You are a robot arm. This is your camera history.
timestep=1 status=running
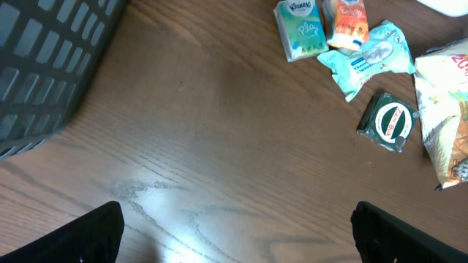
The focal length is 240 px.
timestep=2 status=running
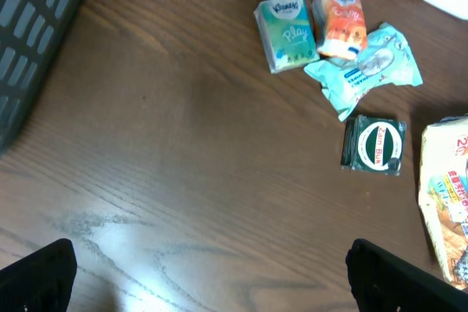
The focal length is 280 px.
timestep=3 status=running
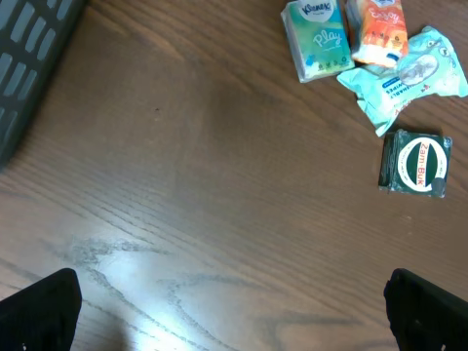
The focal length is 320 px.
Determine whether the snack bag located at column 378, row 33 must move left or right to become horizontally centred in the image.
left
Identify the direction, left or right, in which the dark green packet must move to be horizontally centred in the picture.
left
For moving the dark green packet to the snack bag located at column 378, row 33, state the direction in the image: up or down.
up
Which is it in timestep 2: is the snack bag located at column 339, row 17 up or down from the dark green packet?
up
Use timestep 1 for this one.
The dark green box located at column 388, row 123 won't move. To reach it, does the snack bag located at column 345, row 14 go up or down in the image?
down
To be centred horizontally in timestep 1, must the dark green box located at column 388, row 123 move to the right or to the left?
left
